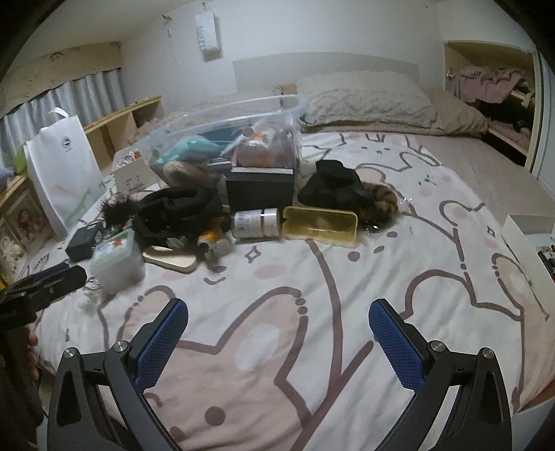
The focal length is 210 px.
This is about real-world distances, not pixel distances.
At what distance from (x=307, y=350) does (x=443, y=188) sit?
498 millimetres

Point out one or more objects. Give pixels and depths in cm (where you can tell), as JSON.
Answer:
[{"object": "white tote bag", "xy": [64, 167]}, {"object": "clear plastic bin", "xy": [298, 104]}, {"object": "green lid", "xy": [118, 247], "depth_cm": 30.1}, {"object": "white box", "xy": [530, 243]}, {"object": "black case", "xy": [260, 187], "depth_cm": 34.3}, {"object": "yellow tray", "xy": [320, 226], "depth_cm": 35.6}]

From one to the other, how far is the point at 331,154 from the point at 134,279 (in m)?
0.61

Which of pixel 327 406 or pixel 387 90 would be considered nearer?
pixel 327 406

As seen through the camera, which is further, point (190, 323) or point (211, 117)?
point (211, 117)

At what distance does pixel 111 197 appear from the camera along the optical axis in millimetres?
614

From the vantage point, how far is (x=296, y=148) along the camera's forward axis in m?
0.37

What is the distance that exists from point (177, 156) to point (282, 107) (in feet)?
0.96

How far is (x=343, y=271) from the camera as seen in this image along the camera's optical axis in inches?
11.40

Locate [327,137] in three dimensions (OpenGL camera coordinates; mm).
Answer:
(176, 371, -707)

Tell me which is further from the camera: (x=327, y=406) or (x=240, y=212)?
(x=240, y=212)

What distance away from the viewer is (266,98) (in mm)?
471

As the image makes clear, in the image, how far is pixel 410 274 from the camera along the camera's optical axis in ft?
0.86

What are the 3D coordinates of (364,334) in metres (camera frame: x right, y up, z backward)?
(0.097, -0.109, -0.214)

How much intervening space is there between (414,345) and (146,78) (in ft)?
5.89

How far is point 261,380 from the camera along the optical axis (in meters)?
0.19

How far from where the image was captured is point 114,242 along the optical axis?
1.033ft

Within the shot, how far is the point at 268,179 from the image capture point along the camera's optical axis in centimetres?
33.9
